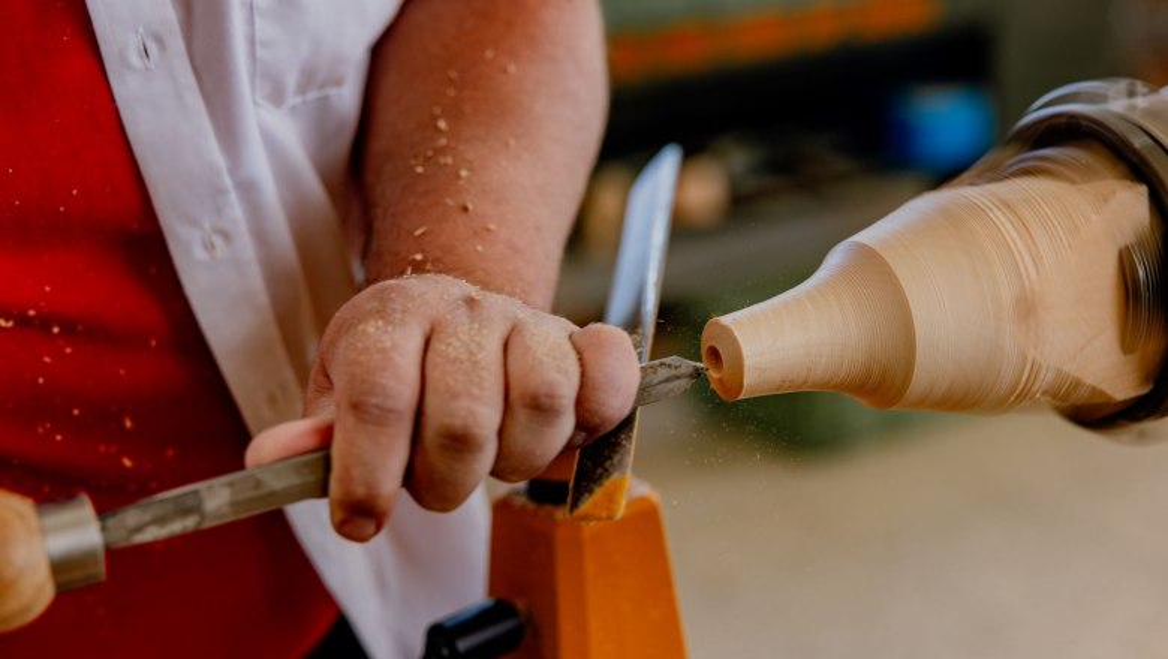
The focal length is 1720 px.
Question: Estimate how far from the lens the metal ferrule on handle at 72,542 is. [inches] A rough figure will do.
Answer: 22

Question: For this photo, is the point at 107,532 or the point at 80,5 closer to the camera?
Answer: point at 107,532

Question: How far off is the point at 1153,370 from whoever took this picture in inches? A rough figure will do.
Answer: 28

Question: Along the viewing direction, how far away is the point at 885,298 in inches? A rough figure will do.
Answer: 27

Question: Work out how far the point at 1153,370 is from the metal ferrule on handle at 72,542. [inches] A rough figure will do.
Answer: 17

